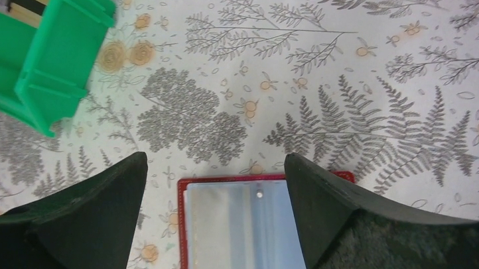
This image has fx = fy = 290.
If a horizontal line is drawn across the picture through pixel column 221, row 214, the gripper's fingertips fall above it.
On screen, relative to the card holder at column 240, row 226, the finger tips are higher.
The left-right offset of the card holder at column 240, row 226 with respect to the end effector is 22 mm to the right.
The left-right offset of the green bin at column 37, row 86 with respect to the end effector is 171 mm to the left.
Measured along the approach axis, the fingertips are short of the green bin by 121 mm.
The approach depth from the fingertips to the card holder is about 12 mm.
